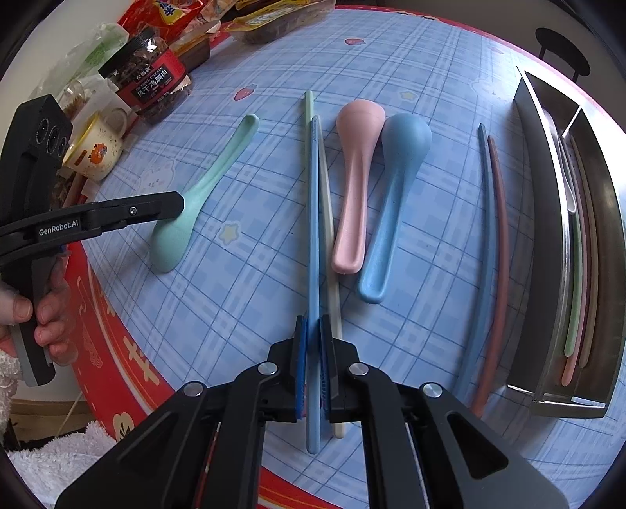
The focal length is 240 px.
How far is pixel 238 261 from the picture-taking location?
154mm

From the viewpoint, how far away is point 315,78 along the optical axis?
19.4cm

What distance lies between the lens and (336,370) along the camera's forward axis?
0.080m

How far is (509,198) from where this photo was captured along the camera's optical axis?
0.120 m

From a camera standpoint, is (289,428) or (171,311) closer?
(289,428)

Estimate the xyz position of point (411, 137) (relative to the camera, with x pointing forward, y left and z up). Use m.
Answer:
(0.129, -0.063, 0.078)

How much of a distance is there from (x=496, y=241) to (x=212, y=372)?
0.200 meters

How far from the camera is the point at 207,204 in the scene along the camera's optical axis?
0.175m

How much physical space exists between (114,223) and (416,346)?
0.190 m

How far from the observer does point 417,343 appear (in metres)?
0.115

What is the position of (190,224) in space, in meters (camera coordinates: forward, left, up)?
(0.165, 0.092, 0.028)

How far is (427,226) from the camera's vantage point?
13.0 cm

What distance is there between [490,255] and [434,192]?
0.053 meters

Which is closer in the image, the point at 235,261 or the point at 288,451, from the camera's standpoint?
the point at 288,451

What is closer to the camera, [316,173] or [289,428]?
[289,428]

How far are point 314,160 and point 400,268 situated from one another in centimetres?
9.0

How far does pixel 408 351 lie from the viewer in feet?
0.377

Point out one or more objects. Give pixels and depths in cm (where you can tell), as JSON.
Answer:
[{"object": "green chopstick", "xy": [309, 110], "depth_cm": 17.2}, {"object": "cup", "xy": [97, 145]}, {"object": "brown chopstick", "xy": [502, 235], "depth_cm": 11.3}, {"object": "pink spoon", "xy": [354, 176], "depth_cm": 14.2}, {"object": "red-labelled jar", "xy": [152, 78]}, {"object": "blue spoon", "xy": [391, 195], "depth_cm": 13.3}]
